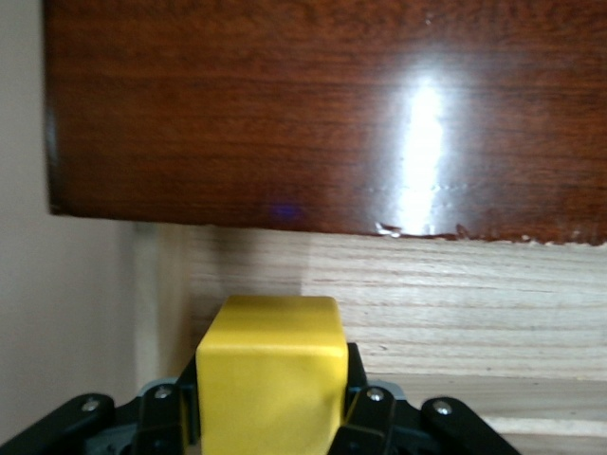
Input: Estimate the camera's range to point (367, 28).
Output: 4.4in
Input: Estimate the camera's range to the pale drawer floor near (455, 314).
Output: 8.5in
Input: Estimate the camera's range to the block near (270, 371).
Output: 4.7in
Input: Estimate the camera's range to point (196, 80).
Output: 4.4in
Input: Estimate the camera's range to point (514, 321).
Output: 8.6in
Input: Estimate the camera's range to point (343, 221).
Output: 4.6in
